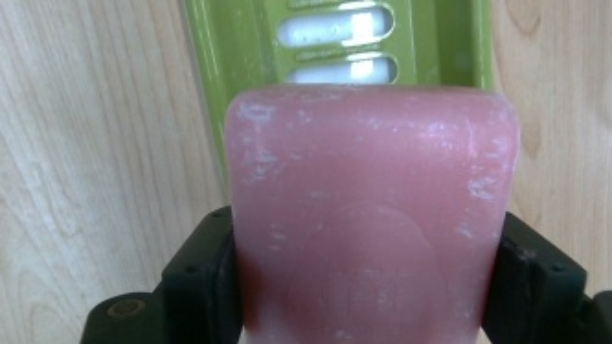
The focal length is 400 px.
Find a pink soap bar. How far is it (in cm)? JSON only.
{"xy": [370, 166], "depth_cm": 5.9}
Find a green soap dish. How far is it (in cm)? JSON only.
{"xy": [390, 41], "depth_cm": 14.5}
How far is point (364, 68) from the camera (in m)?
0.15
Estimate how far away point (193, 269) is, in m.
0.06
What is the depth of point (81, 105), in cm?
14.9
